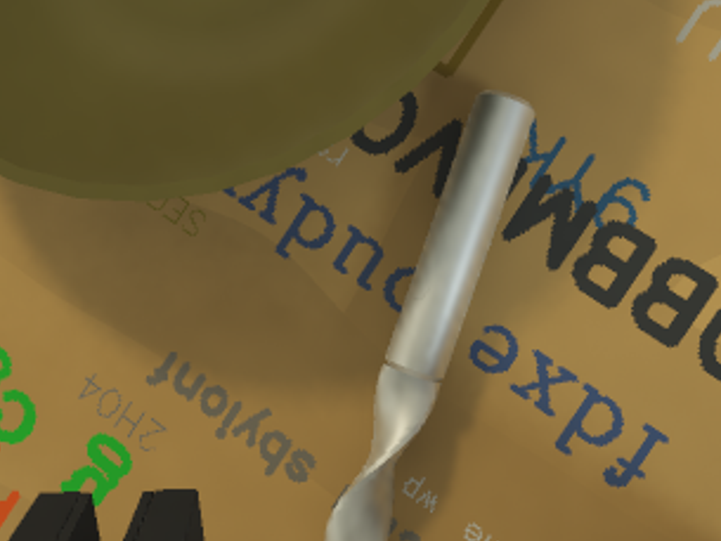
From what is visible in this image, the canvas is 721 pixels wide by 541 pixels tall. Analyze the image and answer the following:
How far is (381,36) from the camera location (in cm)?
17.6

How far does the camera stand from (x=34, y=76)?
19.3 centimetres

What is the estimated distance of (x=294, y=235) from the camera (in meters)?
0.19

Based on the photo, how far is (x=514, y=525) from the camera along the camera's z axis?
177mm

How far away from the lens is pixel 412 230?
187 mm

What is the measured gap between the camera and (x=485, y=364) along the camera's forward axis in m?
0.18

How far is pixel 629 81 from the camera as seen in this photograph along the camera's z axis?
179 mm

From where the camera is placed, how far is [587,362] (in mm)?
177

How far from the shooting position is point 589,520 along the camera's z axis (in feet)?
0.57
